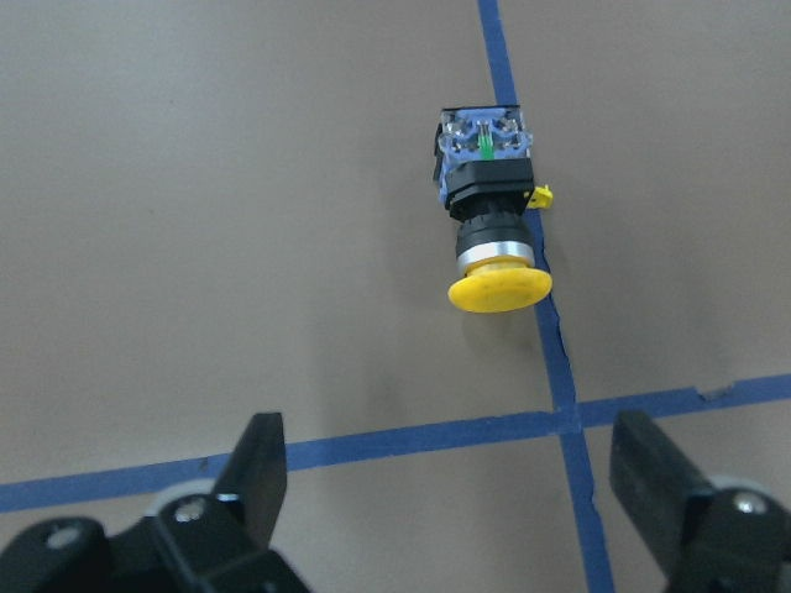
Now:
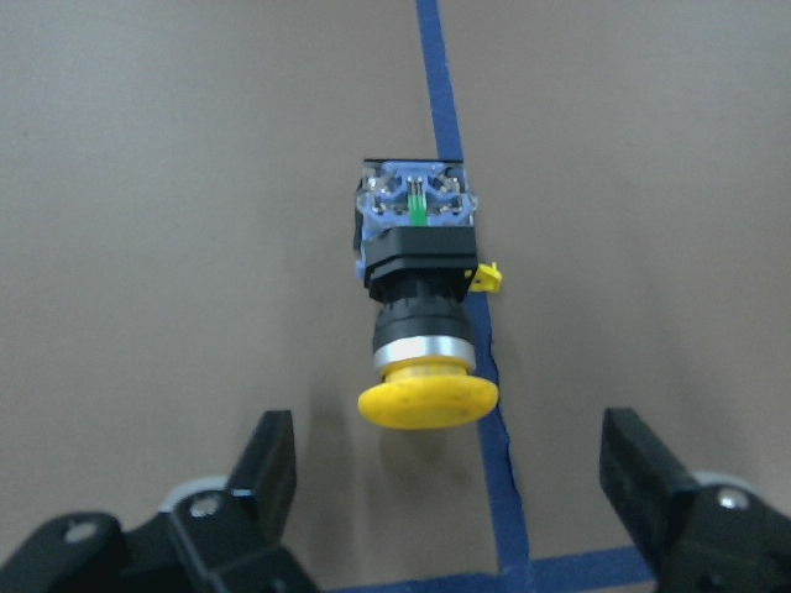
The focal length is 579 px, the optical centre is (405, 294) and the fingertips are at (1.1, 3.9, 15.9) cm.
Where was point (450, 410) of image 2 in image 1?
[517, 294]
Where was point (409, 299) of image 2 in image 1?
[483, 215]
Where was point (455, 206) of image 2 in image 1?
[515, 142]
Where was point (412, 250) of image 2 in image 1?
[483, 178]
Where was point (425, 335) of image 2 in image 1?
[496, 241]
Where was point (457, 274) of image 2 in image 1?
[518, 195]
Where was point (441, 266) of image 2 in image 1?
[506, 189]
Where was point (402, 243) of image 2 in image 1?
[476, 174]
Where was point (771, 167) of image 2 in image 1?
[783, 90]
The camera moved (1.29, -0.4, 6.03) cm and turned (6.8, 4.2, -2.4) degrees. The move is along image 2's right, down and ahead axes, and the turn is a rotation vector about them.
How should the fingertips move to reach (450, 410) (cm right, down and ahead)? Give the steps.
Match in image 1: (517, 294)
Lens distortion: small
With the camera's turn undone = (517, 294) rotated by (-6.8, -4.2, 2.4) degrees = (473, 366)
Shift in y = 366 - 410 = -44 px
Pixels from centre = 366 - 294 = 72 px
Depth = (focal length * move down - pixels from centre * move ahead) / shift = (579 * (-0.4) - 72 * 6.03) / (-44) = (-231.6 - 434.16) / (-44) = -665.76 / (-44) = 15.1 cm
Right of the camera = (x - centre x) * depth / focal length = (450 - 405) * 15.1 / 579 = 1.2 cm
Down from the camera = (y - centre y) * depth / focal length = (410 - 294) * 15.1 / 579 = 3.0 cm
From the fingertips = (right, down, depth) - fingertips = (1.2, 3.0, 15.1) - (1.1, 3.9, 15.9) = (0.1, -0.9, -0.8) cm
Would closing now pinch that exact spot? yes
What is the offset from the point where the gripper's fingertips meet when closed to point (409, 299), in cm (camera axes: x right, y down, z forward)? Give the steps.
Match in image 1: (483, 215)
Lens distortion: small
With the camera's turn undone = (483, 215) rotated by (-6.8, -4.2, 2.4) degrees = (441, 287)
Shift in x = 441 - 409 = 32 px
Pixels from centre = 441 - 405 = 36 px
Depth = (focal length * move right - pixels from centre * move ahead) / shift = (579 * 1.29 - 36 * 6.03) / 32 = (746.91 - 217.08) / 32 = 529.83 / 32 = 16.6 cm
Right of the camera = (x - centre x) * depth / focal length = (409 - 405) * 16.6 / 579 = 0.1 cm
Down from the camera = (y - centre y) * depth / focal length = (299 - 294) * 16.6 / 579 = 0.1 cm
From the fingertips = (right, down, depth) - fingertips = (0.1, 0.1, 16.6) - (1.1, 3.9, 15.9) = (-1.0, -3.8, 0.7) cm
Would closing now pinch that exact spot? no
